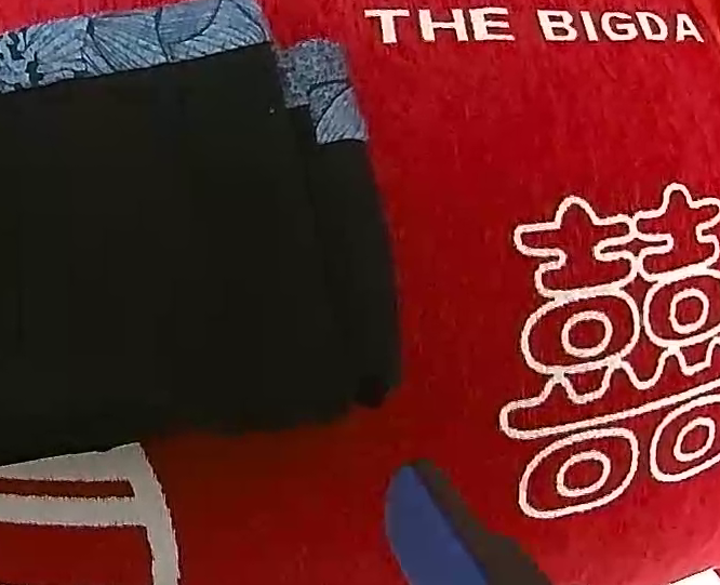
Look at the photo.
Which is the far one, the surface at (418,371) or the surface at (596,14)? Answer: surface at (596,14)
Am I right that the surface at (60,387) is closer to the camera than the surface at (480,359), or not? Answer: yes
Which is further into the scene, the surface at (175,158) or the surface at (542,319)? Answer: surface at (542,319)
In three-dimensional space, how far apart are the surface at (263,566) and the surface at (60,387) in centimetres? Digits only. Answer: 14.6
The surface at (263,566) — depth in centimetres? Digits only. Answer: 31.5
